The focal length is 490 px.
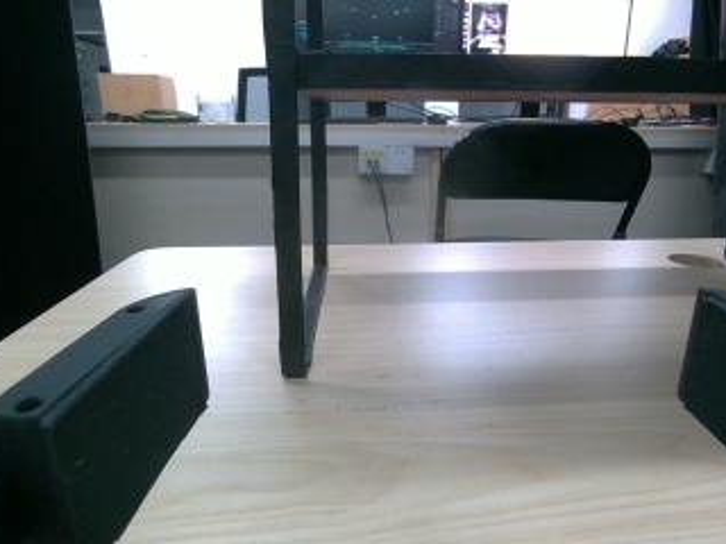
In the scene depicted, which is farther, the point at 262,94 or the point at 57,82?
the point at 262,94

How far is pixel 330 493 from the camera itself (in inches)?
6.47

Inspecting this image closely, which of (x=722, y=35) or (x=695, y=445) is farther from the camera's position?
(x=722, y=35)

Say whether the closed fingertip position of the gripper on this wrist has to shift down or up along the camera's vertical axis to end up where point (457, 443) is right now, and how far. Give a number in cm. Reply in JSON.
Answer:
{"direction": "down", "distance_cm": 5.9}

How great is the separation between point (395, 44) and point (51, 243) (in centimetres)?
123.3

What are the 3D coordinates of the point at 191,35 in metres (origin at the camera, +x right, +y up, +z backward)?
(-1.122, 1.561, -3.306)

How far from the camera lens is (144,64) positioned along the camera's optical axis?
353.3cm

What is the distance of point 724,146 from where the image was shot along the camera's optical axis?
4.269 ft

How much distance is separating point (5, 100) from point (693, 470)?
1398 mm

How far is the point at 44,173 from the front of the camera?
117.7 cm

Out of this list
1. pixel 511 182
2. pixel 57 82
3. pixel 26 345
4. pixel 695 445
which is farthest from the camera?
pixel 57 82

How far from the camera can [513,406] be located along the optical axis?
21.5cm

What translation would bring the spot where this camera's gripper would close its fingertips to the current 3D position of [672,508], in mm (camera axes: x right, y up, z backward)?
(84, -69, -40)

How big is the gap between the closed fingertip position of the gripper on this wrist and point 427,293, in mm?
266

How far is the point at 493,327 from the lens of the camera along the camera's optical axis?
307mm

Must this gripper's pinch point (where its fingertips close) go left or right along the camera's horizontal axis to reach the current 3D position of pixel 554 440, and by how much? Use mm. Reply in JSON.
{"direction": "right", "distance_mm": 59}

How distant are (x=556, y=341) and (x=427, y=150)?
1302 mm

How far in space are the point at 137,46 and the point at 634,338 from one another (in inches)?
157.80

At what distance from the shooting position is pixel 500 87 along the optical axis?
8.43 inches

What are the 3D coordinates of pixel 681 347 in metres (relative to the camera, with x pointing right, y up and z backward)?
(0.184, -0.044, -0.273)

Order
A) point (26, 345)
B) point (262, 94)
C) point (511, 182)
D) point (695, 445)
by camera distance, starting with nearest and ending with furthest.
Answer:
point (695, 445)
point (26, 345)
point (511, 182)
point (262, 94)

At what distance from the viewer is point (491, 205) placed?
1500 mm

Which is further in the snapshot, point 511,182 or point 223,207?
point 223,207

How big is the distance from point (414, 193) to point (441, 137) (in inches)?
7.54

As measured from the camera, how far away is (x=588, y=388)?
230 mm

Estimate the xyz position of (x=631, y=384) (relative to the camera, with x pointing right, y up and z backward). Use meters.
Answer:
(0.132, -0.055, -0.234)

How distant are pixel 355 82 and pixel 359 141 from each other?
1316mm
